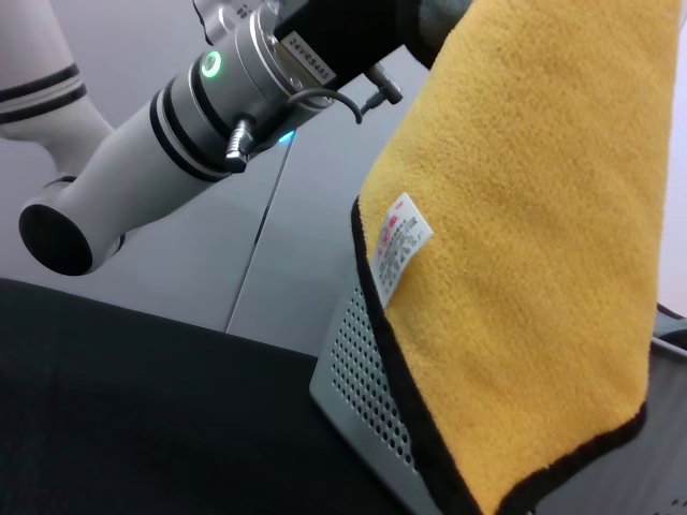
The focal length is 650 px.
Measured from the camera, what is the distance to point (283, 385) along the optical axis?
64.2 centimetres

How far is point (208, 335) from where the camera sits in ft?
2.27

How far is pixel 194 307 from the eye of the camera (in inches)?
28.40

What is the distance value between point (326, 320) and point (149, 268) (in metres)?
0.21

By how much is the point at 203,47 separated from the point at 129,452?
406 mm

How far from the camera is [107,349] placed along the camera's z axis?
572 millimetres

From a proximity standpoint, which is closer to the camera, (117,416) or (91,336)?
(117,416)

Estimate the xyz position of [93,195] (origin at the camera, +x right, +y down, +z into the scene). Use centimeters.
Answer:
(-15.9, -3.9, 40.5)

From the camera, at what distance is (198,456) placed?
465 millimetres

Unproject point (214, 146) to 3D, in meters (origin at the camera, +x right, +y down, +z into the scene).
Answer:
(-0.078, -0.065, 0.373)

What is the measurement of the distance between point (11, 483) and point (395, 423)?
26.2cm

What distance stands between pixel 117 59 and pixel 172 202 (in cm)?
30.4

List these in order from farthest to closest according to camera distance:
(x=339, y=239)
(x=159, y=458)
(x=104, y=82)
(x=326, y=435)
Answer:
1. (x=339, y=239)
2. (x=104, y=82)
3. (x=326, y=435)
4. (x=159, y=458)

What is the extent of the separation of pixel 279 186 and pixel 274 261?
85 millimetres

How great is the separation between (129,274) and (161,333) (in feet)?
0.29

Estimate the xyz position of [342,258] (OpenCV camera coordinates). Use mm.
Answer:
(-9, -2, 754)

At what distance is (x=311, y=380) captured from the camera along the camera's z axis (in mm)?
620

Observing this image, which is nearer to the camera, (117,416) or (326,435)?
(117,416)

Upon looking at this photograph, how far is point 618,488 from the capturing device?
373 millimetres

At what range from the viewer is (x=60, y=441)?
42.7 centimetres

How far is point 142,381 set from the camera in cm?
54.0

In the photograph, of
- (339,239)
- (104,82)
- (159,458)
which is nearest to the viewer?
(159,458)

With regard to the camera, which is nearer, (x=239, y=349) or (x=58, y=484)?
(x=58, y=484)
